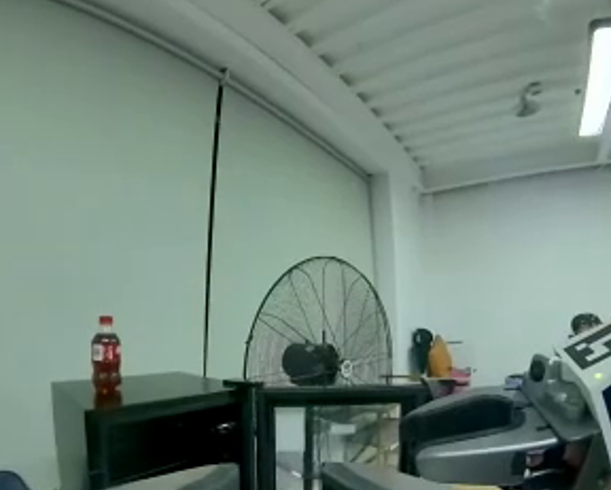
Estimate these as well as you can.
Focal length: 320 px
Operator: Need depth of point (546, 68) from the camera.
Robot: 6.6 ft
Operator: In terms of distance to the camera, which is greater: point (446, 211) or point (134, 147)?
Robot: point (446, 211)
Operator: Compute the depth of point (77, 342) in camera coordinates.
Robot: 3.1 ft
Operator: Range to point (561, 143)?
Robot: 9.5 ft
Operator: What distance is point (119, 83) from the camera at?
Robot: 4.1 ft
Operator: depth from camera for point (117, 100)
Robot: 4.0 ft
